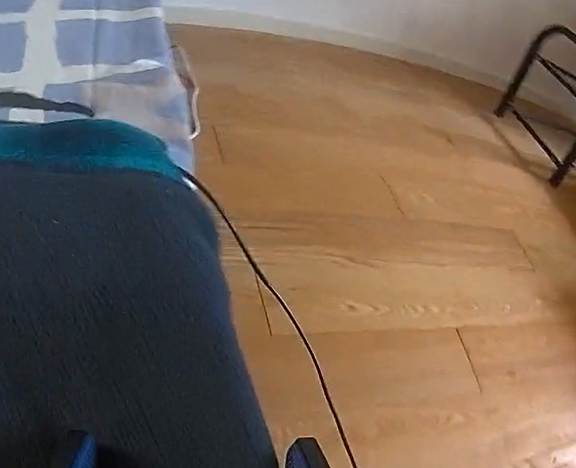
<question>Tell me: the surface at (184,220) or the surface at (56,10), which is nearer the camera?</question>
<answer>The surface at (184,220)</answer>
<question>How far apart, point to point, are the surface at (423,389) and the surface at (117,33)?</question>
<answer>Around 543 millimeters</answer>
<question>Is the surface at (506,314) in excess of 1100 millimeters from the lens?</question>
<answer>No</answer>
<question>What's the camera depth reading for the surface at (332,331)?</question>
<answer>Around 615 millimeters</answer>
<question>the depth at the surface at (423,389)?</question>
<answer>Around 598 millimeters</answer>
